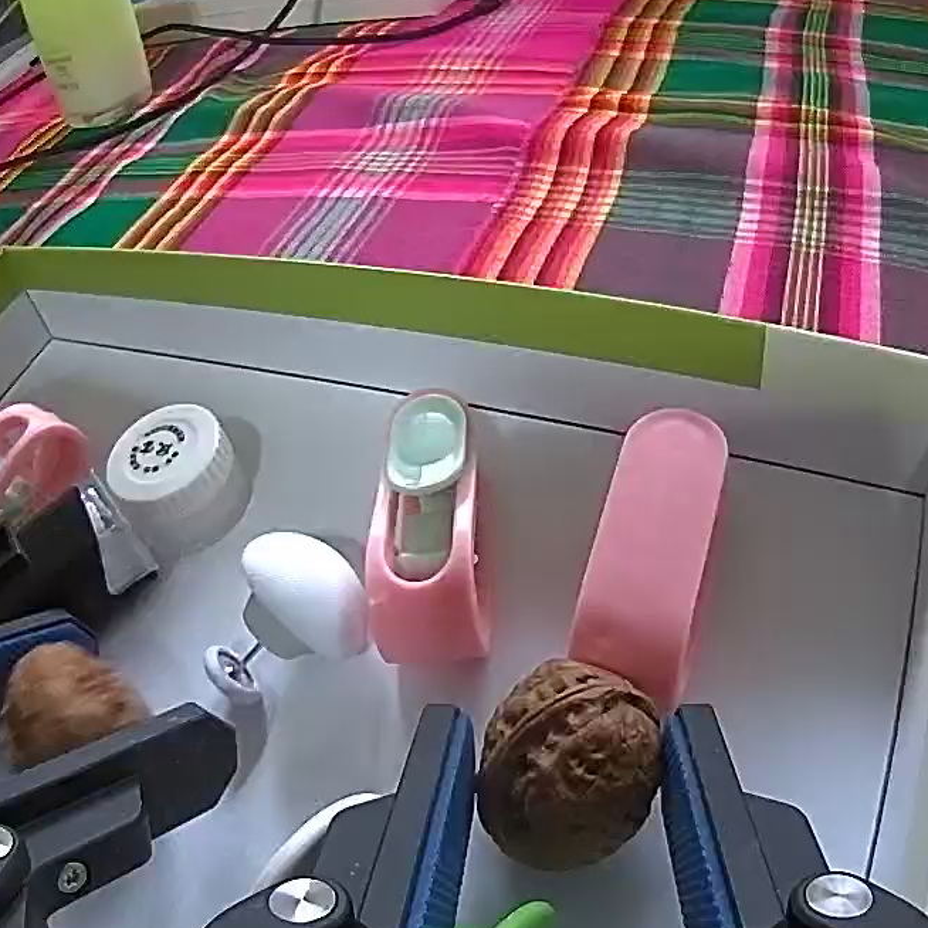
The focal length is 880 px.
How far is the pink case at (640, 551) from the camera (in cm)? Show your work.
Actual span ≈ 1.8 cm
Edges: (594, 542), (706, 566)
Apparent span = √((706 - 594)² + (566 - 542)²) = 115 px
Depth = focal length · actual span / apparent span = 880 · 1.8 / 115 = 13.8 cm
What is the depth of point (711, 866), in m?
0.085
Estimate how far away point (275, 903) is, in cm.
7.8
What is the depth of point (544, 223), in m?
0.232
